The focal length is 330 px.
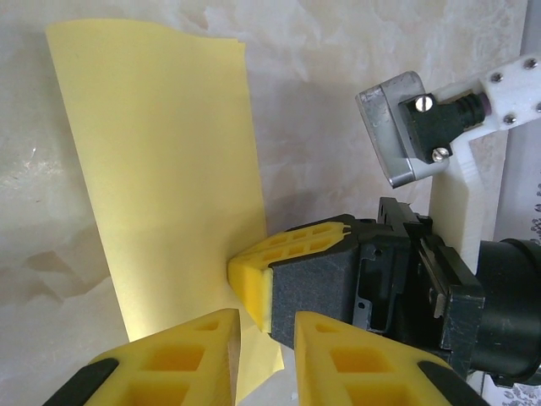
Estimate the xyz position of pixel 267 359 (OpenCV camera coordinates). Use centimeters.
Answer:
(0.2, 9.6, 20.7)

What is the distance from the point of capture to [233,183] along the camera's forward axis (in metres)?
0.17

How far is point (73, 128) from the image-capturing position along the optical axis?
0.12 m

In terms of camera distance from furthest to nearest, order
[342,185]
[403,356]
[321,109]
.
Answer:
[342,185]
[321,109]
[403,356]

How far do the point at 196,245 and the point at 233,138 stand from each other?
56 mm

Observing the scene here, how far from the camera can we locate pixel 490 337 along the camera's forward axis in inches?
4.97

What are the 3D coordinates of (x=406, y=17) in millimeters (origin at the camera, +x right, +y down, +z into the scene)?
(110, -147, 257)

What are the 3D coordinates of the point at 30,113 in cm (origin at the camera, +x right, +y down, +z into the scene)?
(-7.9, -3.1, 11.0)

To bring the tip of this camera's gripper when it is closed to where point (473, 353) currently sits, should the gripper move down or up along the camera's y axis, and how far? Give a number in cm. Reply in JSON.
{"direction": "down", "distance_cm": 2.4}

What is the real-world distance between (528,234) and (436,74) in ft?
1.33

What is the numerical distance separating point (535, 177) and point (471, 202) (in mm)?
550

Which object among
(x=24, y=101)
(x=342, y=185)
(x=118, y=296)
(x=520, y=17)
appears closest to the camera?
(x=24, y=101)

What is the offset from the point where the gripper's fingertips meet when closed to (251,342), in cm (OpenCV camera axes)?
(-0.9, 4.6, 10.2)

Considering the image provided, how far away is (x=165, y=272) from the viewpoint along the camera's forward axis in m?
0.15

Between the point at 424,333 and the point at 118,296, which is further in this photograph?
the point at 118,296

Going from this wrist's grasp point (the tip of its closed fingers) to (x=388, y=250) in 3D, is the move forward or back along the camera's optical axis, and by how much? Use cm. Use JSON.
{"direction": "forward", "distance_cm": 3.9}

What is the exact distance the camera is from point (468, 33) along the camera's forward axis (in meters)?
0.34

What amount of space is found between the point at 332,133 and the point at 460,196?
0.11 m

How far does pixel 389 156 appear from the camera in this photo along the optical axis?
12.7 centimetres

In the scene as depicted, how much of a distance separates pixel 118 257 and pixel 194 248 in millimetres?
35

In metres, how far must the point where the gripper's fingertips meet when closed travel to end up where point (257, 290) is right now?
0.06

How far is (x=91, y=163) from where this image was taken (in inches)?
4.84

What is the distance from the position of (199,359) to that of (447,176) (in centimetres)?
11.1

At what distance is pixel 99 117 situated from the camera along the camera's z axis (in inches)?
4.79

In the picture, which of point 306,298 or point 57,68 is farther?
point 306,298

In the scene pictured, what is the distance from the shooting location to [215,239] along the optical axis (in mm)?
167

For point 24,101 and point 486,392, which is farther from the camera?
point 486,392
